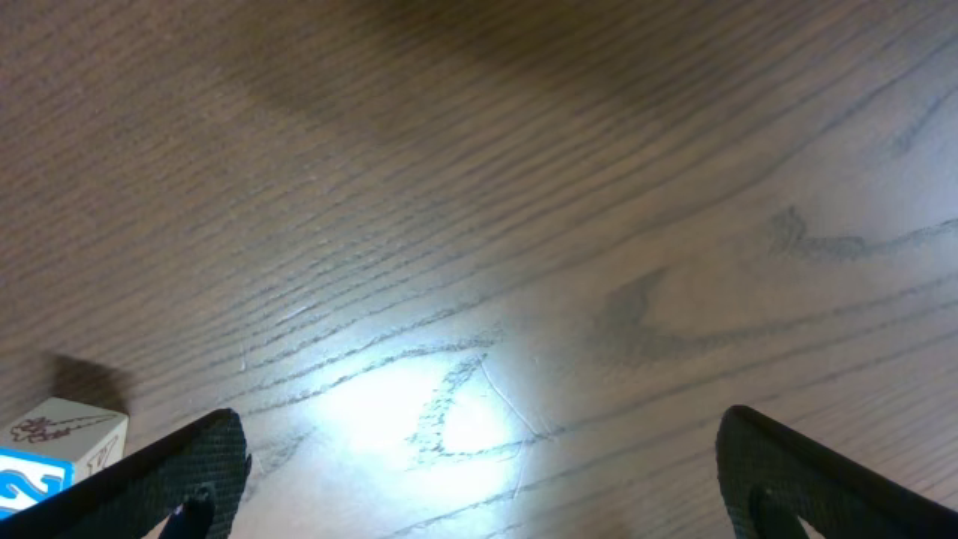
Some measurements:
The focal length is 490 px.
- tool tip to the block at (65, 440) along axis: 2.2 inches
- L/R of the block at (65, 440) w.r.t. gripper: left
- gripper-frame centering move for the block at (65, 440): 5.7 inches to the left and 2.2 inches down
